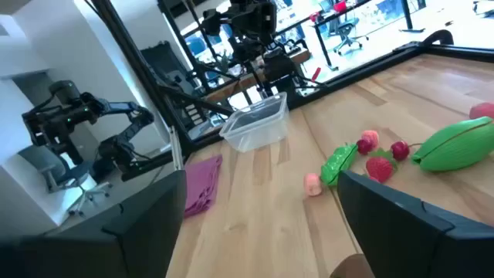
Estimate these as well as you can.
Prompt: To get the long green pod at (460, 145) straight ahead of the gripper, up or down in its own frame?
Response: Down.

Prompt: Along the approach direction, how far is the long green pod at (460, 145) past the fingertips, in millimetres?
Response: Roughly 159 millimetres.

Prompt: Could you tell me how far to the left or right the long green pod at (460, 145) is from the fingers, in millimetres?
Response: Right 227 millimetres.

